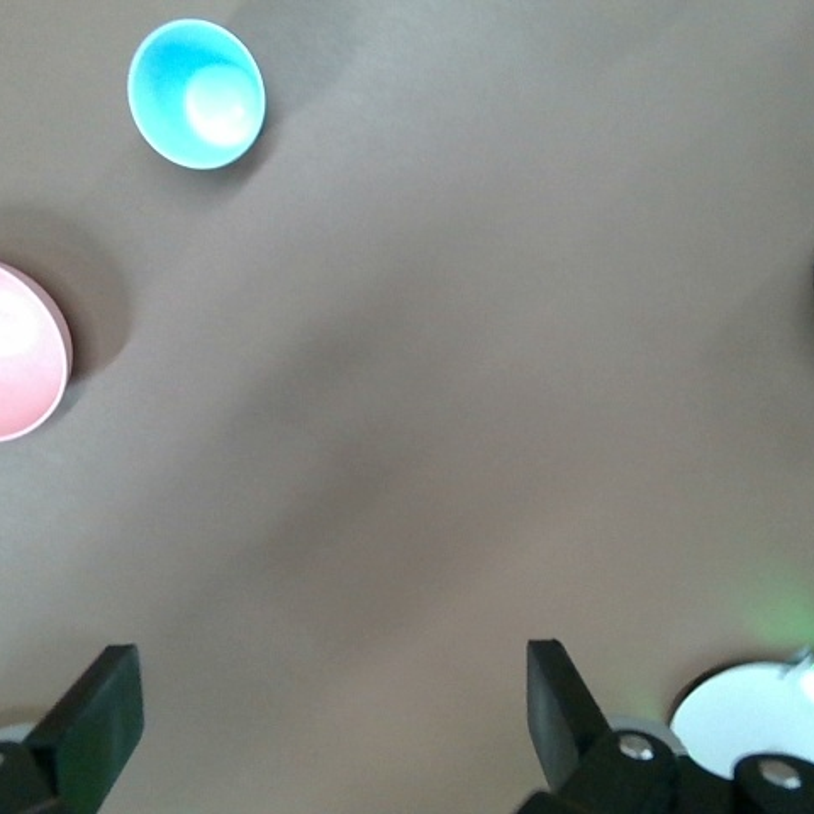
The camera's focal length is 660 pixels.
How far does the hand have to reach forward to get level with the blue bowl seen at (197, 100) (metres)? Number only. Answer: 0.300
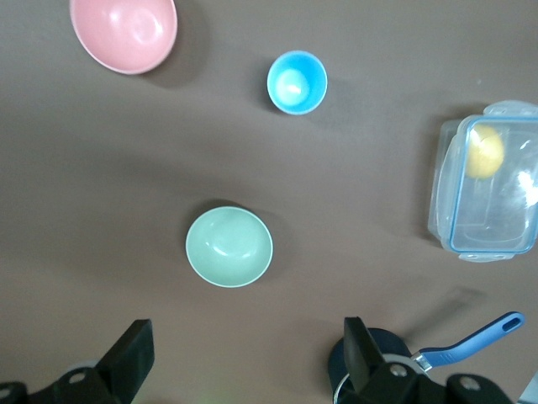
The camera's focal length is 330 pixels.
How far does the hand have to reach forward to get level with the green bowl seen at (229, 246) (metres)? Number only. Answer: 0.386
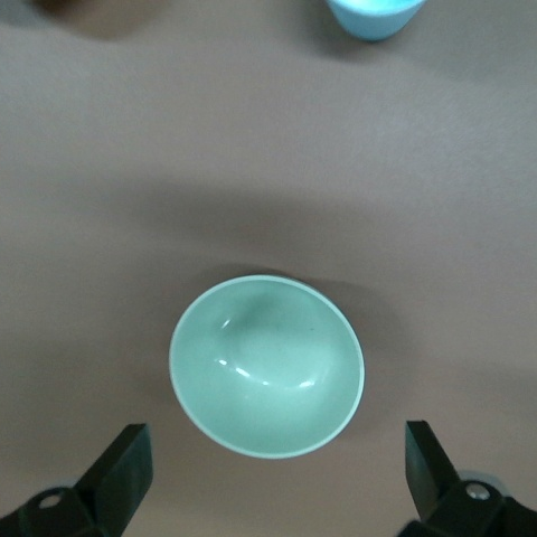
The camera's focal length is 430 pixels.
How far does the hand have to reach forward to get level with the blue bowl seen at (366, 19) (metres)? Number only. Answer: 0.095
